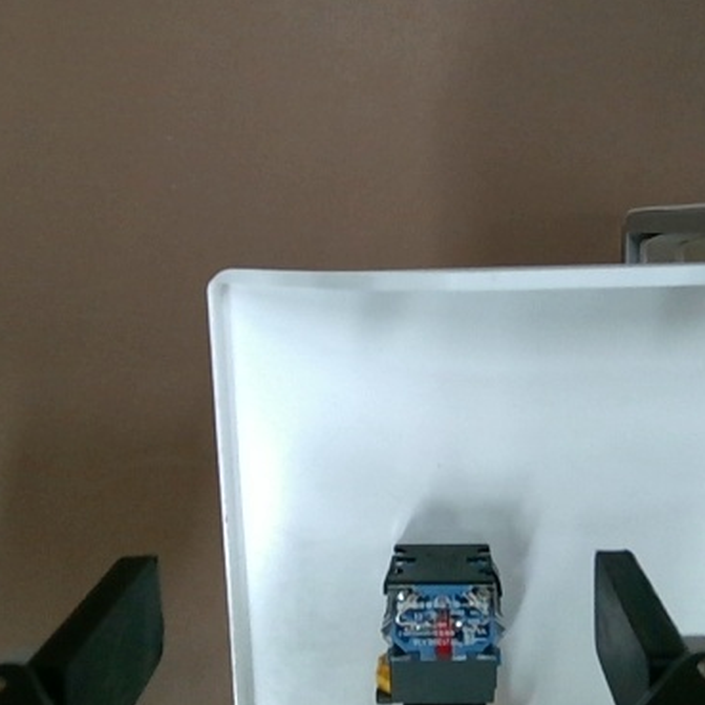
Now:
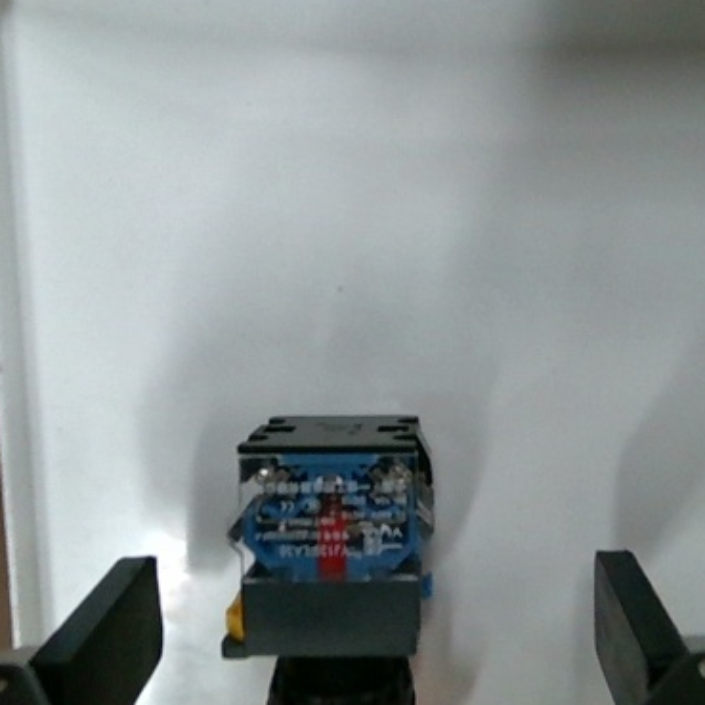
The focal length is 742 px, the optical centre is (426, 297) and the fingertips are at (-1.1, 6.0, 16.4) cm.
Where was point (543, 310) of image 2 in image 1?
[570, 475]
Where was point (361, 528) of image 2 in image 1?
[461, 628]
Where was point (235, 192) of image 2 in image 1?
[371, 404]
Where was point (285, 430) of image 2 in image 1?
[409, 561]
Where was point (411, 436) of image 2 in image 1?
[489, 569]
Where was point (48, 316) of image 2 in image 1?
[253, 483]
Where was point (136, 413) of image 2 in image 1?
[308, 544]
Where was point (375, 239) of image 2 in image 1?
[462, 434]
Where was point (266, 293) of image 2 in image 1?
[392, 468]
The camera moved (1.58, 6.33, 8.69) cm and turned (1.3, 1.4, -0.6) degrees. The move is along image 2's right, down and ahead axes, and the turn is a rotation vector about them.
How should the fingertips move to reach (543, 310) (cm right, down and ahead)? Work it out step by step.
Same point in image 1: (570, 475)
Lens distortion: small
Corrected for the turn = (570, 475) rotated by (-1.3, -1.4, 0.6) degrees = (550, 493)
Disparity in y = 493 - 310 = 183 px
Pixels from centre = 493 - 297 = 196 px
Depth = (focal length * move down - pixels from centre * move ahead) / disparity = (742 * 6.33 - 196 * 8.69) / 183 = (4696.86 - 1703.24) / 183 = 2993.62 / 183 = 16.4 cm
Right of the camera = (x - centre x) * depth / focal length = (543 - 426) * 16.4 / 742 = 2.6 cm
Down from the camera = (y - centre y) * depth / focal length = (310 - 297) * 16.4 / 742 = 0.3 cm
From the fingertips = (right, down, depth) - fingertips = (2.6, 0.3, 16.4) - (-1.1, 6.0, 16.4) = (3.7, -5.7, 0.0) cm
Between the fingers? no
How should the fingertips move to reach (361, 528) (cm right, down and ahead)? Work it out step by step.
Same point in image 1: (461, 628)
Lens distortion: small
Corrected for the turn = (461, 628) rotated by (-1.3, -1.4, 0.6) degrees = (440, 648)
Disparity in y = 648 - 528 = 120 px
Pixels from centre = 648 - 297 = 351 px
Depth = (focal length * move down - pixels from centre * move ahead) / disparity = (742 * 6.33 - 351 * 8.69) / 120 = (4696.86 - 3050.19) / 120 = 1646.67 / 120 = 13.7 cm
Right of the camera = (x - centre x) * depth / focal length = (361 - 426) * 13.7 / 742 = -1.2 cm
Down from the camera = (y - centre y) * depth / focal length = (528 - 297) * 13.7 / 742 = 4.3 cm
From the fingertips = (right, down, depth) - fingertips = (-1.2, 4.3, 13.7) - (-1.1, 6.0, 16.4) = (-0.1, -1.7, -2.7) cm
Between the fingers? no
